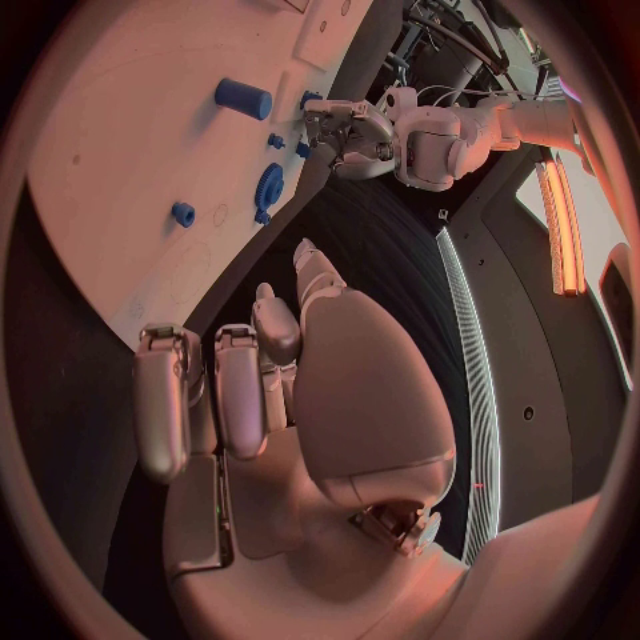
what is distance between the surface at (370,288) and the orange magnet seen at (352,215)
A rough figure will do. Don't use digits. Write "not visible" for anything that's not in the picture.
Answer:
not visible
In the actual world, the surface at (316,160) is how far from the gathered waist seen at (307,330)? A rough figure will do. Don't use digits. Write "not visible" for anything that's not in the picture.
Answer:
not visible
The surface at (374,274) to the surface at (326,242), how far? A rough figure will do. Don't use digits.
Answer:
Thirty-six centimetres
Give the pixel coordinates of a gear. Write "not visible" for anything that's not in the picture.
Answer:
(272,184)
